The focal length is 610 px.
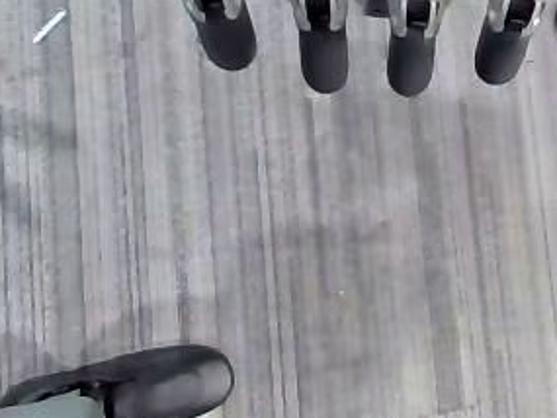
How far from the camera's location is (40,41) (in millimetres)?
609

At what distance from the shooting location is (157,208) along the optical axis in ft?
1.978

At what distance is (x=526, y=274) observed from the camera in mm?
639

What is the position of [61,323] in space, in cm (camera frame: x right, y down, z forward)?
(-18.9, 10.2, 58.6)

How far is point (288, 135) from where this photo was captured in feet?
2.042

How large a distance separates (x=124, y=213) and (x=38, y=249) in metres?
0.077

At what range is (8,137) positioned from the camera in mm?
598

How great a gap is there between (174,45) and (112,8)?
0.216 feet

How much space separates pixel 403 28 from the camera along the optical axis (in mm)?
169

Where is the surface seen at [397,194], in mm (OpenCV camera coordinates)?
(126, -15, 629)

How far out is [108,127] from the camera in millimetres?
607

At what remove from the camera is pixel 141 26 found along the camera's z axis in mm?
620

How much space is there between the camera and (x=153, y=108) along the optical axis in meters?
0.612

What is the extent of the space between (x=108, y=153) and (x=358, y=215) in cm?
24.6

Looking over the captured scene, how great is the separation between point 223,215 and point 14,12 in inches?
10.46

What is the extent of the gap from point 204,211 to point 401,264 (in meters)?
0.205

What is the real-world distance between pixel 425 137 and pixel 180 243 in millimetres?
273

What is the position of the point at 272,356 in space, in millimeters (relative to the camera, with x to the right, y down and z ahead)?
(-4, 143, 599)
